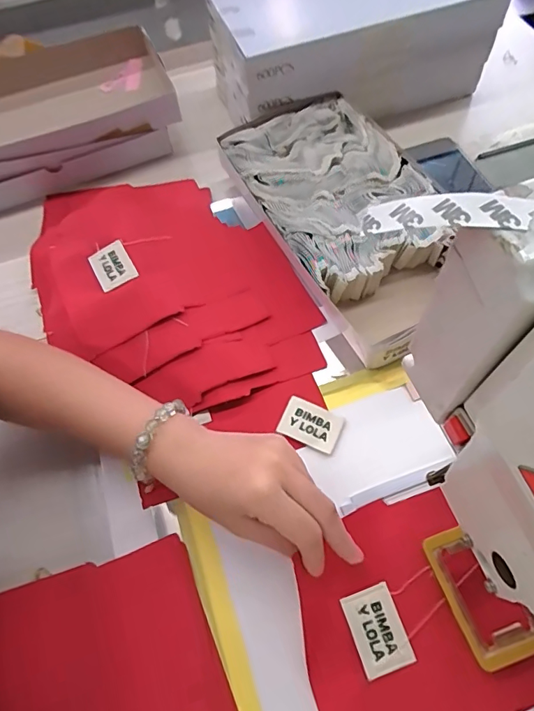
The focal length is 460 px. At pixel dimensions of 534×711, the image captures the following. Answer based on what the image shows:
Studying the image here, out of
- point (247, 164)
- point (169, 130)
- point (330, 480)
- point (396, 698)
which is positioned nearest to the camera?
point (396, 698)

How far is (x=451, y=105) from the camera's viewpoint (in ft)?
1.997

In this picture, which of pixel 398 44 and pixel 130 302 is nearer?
pixel 130 302

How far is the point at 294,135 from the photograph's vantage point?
0.517m

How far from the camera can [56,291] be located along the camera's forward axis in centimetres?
43.3

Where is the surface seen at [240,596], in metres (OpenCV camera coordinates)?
(-0.019, 0.175, 0.335)

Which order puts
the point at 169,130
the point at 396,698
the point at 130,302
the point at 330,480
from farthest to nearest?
1. the point at 169,130
2. the point at 130,302
3. the point at 330,480
4. the point at 396,698

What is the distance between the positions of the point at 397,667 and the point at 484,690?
0.180 feet

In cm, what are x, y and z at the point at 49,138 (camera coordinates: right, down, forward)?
(-23.4, -23.4, 49.3)

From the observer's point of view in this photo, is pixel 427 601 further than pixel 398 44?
No

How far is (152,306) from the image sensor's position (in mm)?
407

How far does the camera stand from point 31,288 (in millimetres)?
484

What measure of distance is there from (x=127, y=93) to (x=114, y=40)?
73 millimetres

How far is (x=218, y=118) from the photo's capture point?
59.8cm

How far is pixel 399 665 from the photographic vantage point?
302 millimetres

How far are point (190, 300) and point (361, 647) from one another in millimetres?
299

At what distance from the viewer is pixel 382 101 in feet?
1.922

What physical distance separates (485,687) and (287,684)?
12.7 cm

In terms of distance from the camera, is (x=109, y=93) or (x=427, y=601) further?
(x=109, y=93)

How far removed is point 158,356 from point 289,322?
0.124m

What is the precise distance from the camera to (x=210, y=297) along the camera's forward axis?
0.432m

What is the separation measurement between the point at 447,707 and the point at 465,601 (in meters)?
0.063

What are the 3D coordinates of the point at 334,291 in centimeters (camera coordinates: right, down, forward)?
(6.2, -5.9, 42.3)
